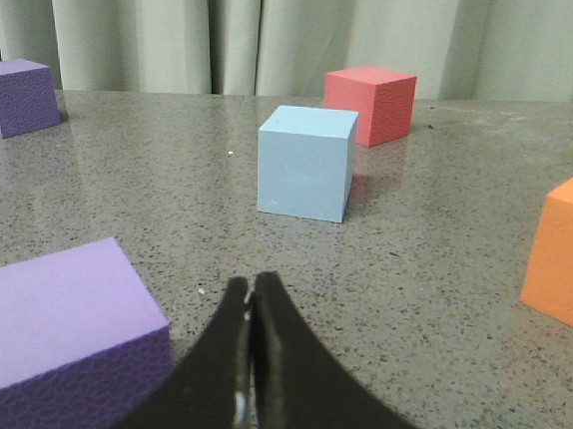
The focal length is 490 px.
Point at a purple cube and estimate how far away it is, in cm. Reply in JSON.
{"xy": [12, 97], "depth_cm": 47.0}
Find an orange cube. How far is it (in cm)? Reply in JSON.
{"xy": [549, 284], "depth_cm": 24.3}
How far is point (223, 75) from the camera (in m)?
0.632
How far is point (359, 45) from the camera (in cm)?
61.1
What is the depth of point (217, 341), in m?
0.083
